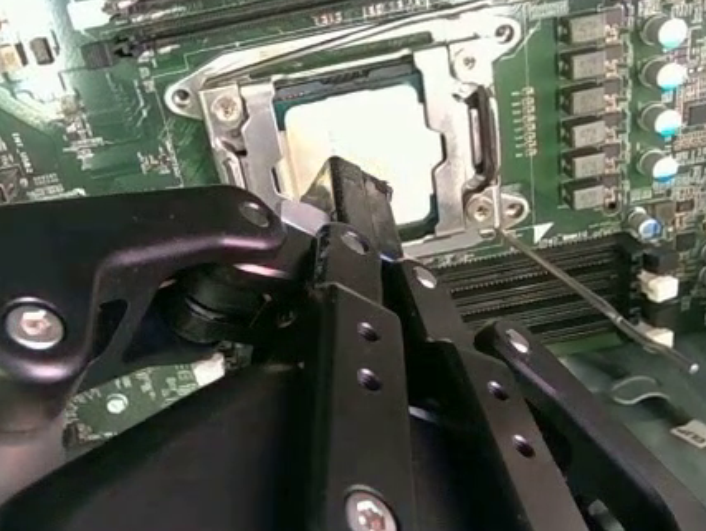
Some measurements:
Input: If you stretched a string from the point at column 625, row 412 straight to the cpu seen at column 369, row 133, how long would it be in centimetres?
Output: 13 centimetres.
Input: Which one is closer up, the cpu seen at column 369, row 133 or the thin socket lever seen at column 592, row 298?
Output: The cpu.
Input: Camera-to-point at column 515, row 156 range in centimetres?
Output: 21 centimetres.
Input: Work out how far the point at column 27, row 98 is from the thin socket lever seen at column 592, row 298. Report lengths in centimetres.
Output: 19 centimetres.
